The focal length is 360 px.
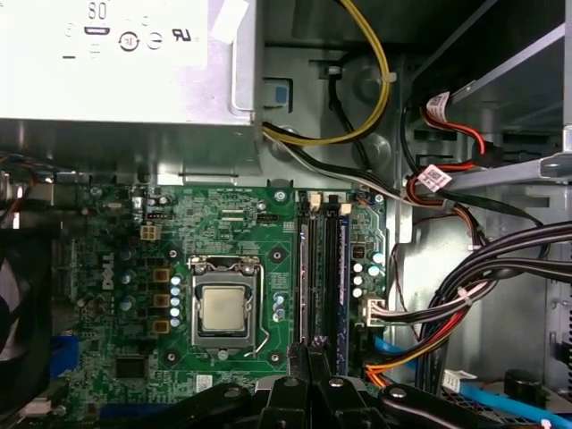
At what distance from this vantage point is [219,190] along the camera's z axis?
258mm

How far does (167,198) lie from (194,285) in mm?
65

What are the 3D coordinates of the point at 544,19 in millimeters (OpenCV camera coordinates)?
(101, -78, 137)

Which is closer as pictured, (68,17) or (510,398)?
(68,17)

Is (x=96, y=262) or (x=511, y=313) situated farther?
(x=511, y=313)

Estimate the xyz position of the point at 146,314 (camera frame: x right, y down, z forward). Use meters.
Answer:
(-0.100, 0.069, 0.255)

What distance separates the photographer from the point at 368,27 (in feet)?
0.611

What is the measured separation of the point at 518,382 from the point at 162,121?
0.940ft

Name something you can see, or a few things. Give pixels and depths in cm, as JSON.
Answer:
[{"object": "motherboard", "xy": [108, 296], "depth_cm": 25.5}, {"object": "CPU socket", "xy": [221, 308], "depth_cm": 25.2}]

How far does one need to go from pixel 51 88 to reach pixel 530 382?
1.060 feet

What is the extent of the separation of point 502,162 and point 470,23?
76 millimetres

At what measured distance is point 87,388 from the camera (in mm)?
254

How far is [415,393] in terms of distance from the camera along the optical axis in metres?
0.104

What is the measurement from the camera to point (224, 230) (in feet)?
0.847

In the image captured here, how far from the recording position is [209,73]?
0.116m

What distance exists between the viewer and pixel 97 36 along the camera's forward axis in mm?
114

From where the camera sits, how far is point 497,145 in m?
0.272

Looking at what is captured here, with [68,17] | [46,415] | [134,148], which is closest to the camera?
[68,17]
